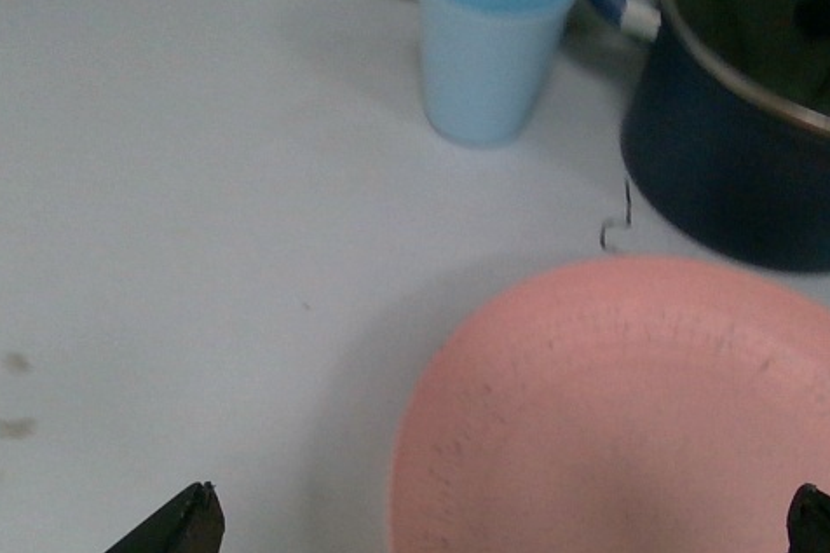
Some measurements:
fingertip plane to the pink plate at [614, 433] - 6.0 inches
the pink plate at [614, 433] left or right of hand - Right
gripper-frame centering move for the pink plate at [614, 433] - 2.7 inches to the right and 4.2 inches down
